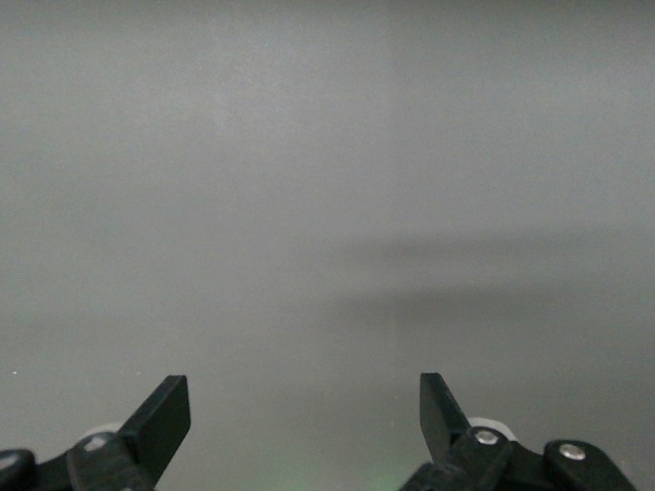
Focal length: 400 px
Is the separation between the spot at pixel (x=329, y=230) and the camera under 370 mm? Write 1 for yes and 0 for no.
0

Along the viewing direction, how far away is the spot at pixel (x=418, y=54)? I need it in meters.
~0.48 m

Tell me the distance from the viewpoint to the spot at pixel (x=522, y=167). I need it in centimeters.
~51 cm

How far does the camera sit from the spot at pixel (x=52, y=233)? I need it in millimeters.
~538 mm

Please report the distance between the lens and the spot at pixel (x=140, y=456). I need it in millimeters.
~114 mm

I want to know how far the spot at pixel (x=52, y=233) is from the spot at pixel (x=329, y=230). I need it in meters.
~0.38 m

